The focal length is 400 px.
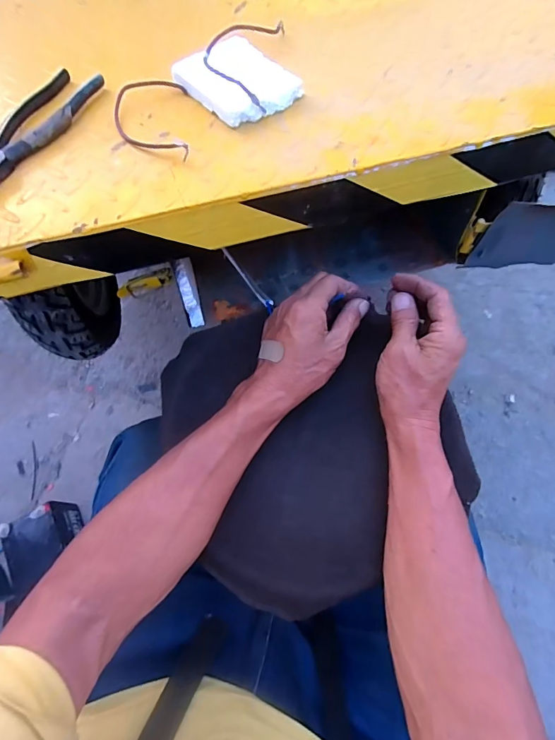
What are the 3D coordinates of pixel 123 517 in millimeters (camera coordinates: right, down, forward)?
(-126, 121, 326)

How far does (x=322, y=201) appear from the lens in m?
0.340

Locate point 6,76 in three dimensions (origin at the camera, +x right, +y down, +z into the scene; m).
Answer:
(-0.279, -0.302, 0.409)

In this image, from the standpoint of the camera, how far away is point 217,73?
364 mm

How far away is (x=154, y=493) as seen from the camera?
1.094 ft

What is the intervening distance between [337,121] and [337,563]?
396 mm

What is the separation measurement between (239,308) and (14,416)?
0.665 m

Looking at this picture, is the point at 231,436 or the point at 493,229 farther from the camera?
the point at 493,229

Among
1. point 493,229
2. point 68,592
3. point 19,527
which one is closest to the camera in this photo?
point 68,592

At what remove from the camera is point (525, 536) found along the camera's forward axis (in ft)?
2.457

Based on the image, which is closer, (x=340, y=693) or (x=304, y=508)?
(x=304, y=508)

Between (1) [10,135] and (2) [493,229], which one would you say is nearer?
(1) [10,135]

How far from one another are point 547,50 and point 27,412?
1009 millimetres

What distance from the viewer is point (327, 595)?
14.05 inches

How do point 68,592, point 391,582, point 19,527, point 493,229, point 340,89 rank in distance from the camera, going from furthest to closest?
1. point 19,527
2. point 493,229
3. point 340,89
4. point 391,582
5. point 68,592

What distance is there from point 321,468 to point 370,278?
0.233 m

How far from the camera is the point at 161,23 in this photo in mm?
439

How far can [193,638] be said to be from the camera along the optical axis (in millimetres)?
451

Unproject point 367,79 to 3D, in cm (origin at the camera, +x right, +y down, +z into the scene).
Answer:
(8.6, -27.6, 37.8)

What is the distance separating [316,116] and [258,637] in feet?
1.839

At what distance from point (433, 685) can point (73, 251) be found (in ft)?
1.408

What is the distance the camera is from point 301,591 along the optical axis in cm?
36.0

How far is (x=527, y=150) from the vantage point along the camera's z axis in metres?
0.346
